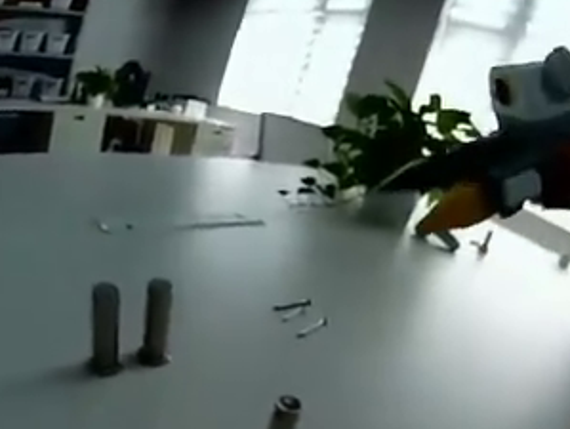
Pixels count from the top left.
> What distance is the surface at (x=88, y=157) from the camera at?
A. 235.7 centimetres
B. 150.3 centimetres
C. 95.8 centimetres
C.
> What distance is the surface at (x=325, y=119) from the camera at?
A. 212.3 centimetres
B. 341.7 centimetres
B.
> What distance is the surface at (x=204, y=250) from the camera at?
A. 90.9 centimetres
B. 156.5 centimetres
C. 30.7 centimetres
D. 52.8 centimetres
D.
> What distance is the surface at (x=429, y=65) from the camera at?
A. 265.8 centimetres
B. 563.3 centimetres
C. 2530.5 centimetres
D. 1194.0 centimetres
A.
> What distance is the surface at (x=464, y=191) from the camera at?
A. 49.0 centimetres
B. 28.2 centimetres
B.
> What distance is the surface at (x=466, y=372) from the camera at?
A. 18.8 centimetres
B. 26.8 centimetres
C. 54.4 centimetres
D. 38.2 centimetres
D.
